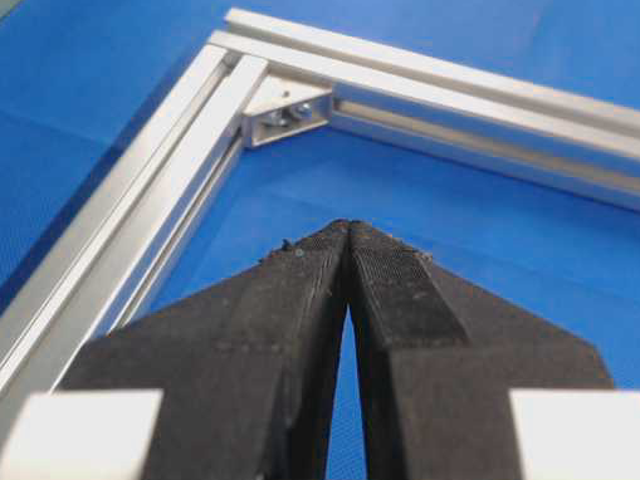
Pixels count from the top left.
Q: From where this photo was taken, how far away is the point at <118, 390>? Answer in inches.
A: 2.8in
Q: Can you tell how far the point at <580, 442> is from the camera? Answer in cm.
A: 6.5cm
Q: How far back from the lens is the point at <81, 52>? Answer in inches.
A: 14.6in
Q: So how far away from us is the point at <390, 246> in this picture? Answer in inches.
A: 5.1in
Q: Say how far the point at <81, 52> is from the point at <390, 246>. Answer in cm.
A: 28.4cm
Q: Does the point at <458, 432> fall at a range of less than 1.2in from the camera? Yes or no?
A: No
